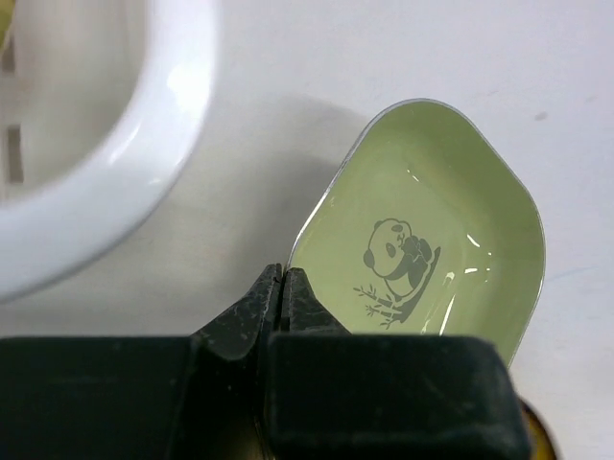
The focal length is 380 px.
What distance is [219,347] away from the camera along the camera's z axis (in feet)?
0.24

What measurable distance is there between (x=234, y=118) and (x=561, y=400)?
0.33m

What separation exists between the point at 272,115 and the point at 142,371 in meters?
0.23

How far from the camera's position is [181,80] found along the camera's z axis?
0.23 m

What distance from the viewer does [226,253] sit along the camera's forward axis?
22.7 cm

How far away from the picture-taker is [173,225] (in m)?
0.22

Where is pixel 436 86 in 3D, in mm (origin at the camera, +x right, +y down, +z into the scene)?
(108, -116, 295)

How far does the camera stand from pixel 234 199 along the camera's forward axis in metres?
0.23

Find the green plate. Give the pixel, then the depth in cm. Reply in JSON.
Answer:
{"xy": [432, 230], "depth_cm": 22.4}

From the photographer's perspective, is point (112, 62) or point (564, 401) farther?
point (564, 401)

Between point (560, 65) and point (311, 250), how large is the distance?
1.077 feet

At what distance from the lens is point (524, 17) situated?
34.0cm

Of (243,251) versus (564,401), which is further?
(564,401)

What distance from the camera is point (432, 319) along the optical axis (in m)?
0.22

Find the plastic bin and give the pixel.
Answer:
(145, 181)

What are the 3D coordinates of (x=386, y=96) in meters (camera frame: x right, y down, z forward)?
(0.064, -0.102, 0.279)

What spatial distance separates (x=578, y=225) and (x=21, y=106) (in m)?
0.42

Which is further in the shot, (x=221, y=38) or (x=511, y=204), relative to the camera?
(x=221, y=38)

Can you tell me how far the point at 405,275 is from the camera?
21.7 centimetres
